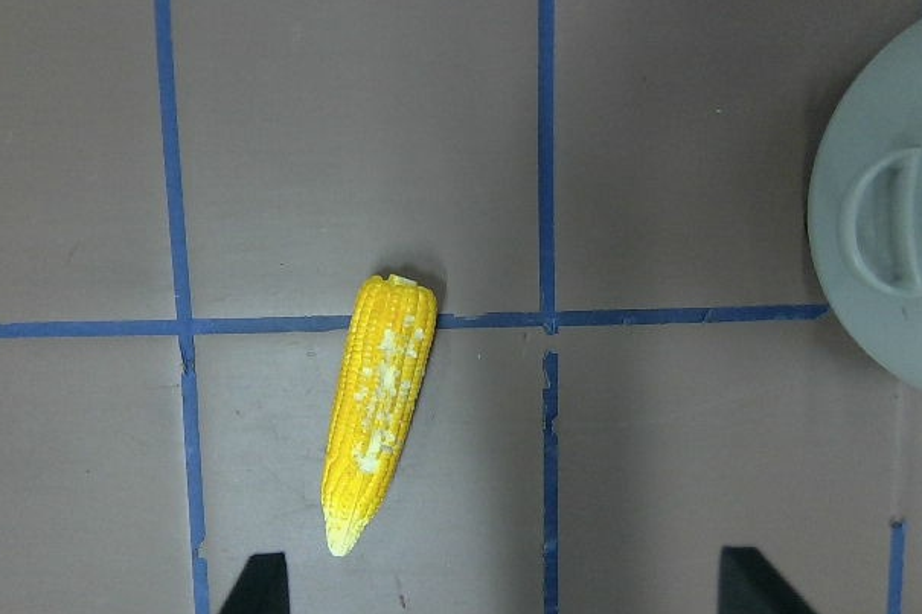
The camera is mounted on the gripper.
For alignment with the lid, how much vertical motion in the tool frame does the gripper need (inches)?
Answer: up 3.7 inches
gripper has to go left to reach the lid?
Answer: no
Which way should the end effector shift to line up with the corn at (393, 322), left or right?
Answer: left
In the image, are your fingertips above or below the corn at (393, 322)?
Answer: below
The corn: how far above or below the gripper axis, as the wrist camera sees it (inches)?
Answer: up 0.9 inches
